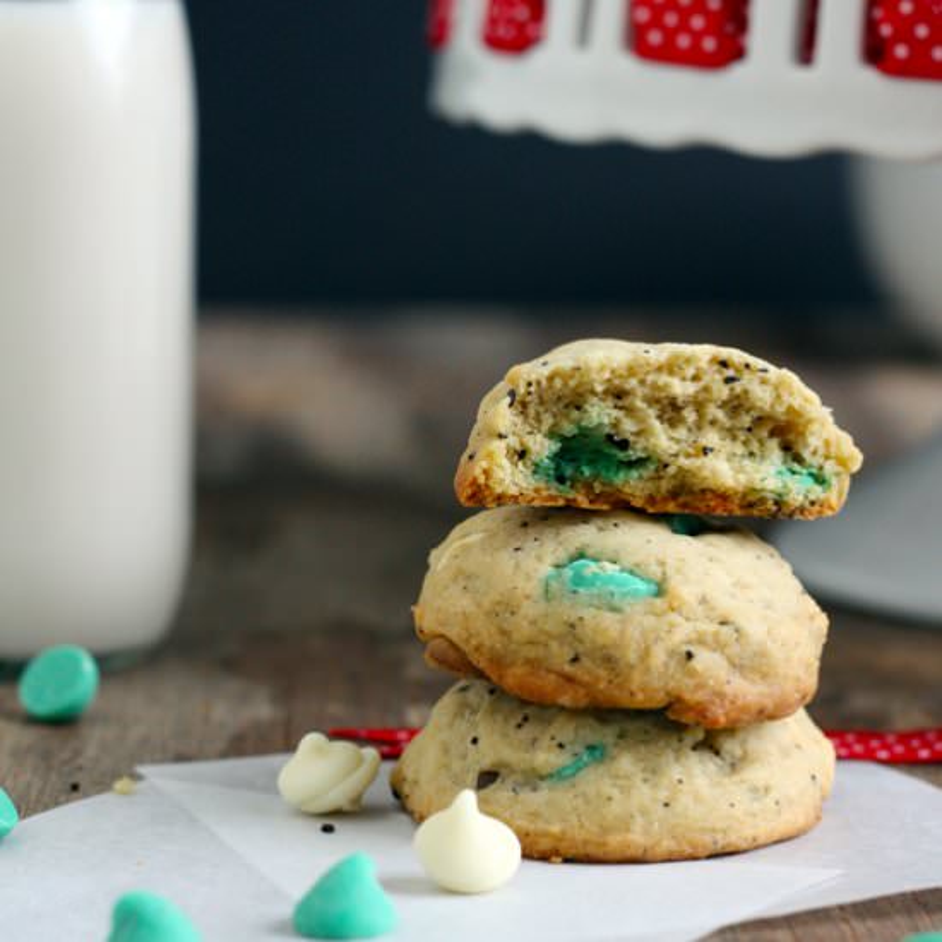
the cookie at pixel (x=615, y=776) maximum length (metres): 0.055
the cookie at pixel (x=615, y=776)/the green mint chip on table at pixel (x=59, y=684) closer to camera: cookie
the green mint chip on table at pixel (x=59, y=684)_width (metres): 0.013
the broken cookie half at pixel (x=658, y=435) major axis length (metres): 0.050
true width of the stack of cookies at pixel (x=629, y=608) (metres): 0.067
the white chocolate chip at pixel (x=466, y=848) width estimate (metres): 0.013
